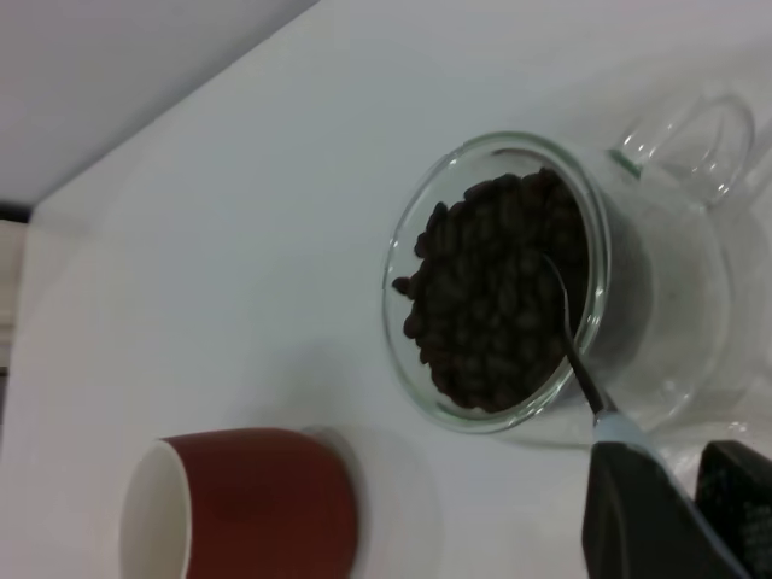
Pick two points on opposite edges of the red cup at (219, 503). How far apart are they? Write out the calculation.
Actual size ≈ 10.8 cm
Endpoints: (124, 503), (355, 503)
Size in pixels = 355 - 124 = 231 px
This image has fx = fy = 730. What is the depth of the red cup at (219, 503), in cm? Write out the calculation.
Depth = focal length · actual size / size in pixels = 730 · 10.8 / 231 = 34.1 cm
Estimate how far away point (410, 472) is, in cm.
33.1
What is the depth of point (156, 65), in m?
0.55
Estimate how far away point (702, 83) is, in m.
0.25
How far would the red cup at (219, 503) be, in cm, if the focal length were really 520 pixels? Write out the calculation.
Depth = focal length · actual size / size in pixels = 520 · 10.8 / 231 = 24.3 cm
